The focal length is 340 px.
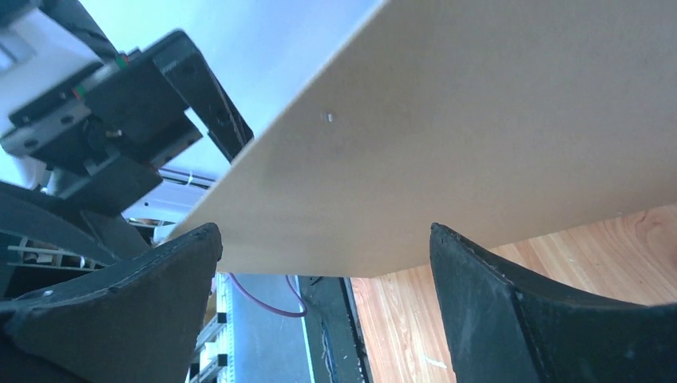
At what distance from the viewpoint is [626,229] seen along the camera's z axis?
0.272 meters

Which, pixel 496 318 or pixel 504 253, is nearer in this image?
pixel 496 318

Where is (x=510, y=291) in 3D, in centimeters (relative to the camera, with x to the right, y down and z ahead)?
(3.9, 2.3, 7.6)

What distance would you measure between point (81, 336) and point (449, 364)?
0.388 meters

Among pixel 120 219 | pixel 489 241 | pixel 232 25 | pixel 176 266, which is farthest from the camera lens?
pixel 232 25

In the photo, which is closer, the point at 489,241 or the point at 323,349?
the point at 489,241

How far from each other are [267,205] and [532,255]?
10.75 inches

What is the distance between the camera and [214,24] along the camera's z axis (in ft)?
2.075

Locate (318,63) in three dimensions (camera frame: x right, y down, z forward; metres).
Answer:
(-0.034, -0.270, 0.731)

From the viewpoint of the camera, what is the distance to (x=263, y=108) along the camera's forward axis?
79.8cm

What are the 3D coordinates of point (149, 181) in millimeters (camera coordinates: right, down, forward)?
(-128, -6, 236)

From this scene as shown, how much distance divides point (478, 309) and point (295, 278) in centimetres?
61.0

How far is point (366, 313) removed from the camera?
0.499m

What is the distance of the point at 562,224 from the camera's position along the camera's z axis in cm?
29.0

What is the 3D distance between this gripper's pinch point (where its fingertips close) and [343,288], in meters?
0.433

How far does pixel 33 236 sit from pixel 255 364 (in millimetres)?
673

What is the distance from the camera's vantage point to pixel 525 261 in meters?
0.332

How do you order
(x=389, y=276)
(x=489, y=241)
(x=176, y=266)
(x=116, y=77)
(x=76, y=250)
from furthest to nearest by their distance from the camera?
(x=389, y=276), (x=489, y=241), (x=76, y=250), (x=116, y=77), (x=176, y=266)

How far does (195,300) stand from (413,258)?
0.303 m

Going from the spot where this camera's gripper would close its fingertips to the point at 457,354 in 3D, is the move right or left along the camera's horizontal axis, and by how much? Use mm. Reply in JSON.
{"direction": "right", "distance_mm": 46}

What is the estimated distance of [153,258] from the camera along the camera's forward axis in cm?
10.1

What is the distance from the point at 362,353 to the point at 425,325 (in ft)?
0.431

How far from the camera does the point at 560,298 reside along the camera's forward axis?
2.64 inches

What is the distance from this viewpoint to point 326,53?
0.714 meters

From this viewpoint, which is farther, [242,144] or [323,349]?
[323,349]

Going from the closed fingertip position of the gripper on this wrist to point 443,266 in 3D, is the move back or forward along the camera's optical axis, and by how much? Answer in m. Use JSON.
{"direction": "back", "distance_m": 0.024}

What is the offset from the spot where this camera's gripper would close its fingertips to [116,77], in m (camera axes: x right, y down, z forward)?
(-0.102, -0.073, 0.018)
